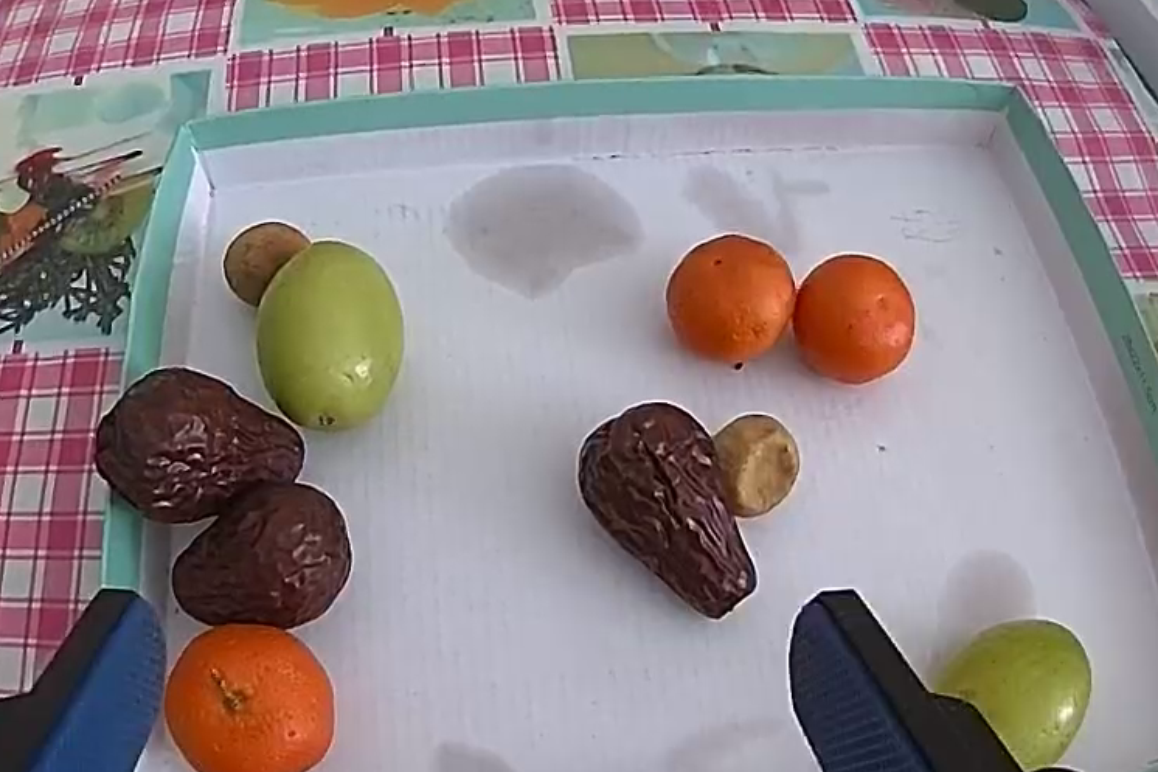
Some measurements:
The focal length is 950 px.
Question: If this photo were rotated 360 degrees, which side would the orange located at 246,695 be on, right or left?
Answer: left

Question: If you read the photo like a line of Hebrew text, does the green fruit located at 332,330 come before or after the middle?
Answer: after

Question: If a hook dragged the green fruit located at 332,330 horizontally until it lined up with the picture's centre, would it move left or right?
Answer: right

